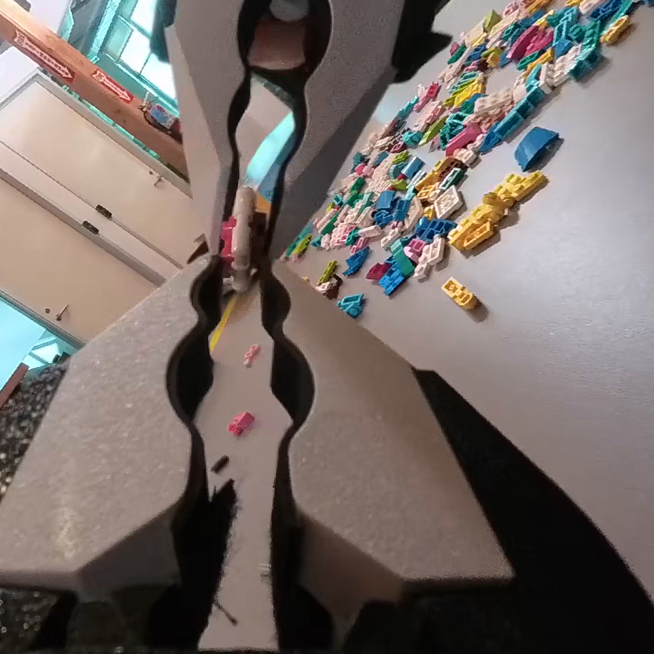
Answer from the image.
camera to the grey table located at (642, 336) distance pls 20.0 centimetres.
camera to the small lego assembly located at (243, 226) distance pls 13.8 centimetres.
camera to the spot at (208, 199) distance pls 15.0 centimetres.
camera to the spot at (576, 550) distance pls 7.3 centimetres.
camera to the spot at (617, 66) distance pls 31.0 centimetres.
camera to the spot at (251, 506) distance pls 33.3 centimetres.
